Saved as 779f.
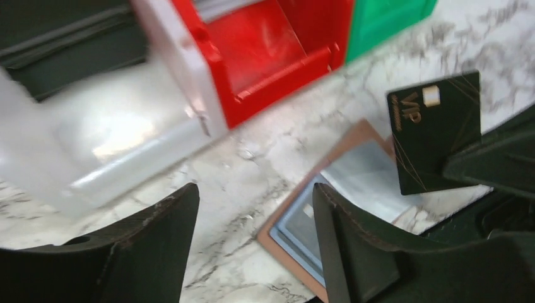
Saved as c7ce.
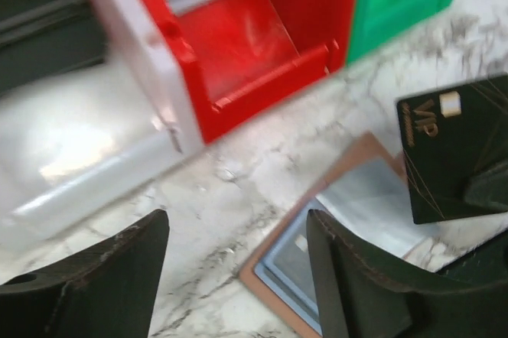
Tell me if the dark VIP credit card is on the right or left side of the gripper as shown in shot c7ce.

Right.

